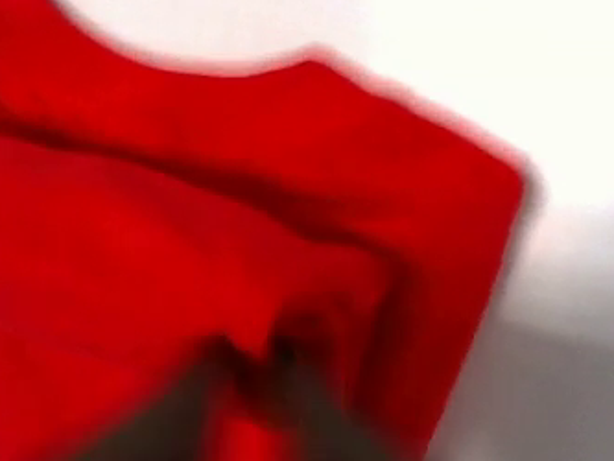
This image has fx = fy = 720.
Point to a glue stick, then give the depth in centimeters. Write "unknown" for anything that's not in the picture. unknown
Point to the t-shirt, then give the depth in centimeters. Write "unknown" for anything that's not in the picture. x=115, y=205, 19.0 cm
